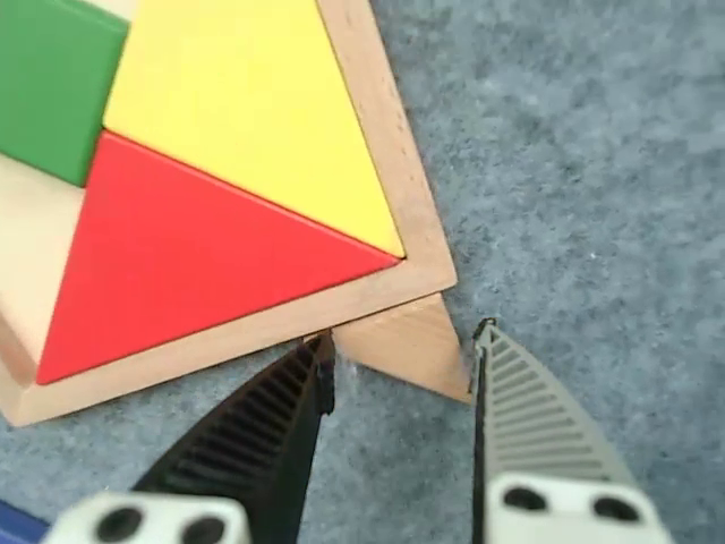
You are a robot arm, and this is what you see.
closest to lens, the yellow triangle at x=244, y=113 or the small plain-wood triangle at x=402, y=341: yellow triangle
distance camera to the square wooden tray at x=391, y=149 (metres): 0.11
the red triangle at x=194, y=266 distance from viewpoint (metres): 0.12
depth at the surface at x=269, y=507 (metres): 0.08
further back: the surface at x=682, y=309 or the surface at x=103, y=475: surface at x=103, y=475
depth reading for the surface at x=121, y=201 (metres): 0.11
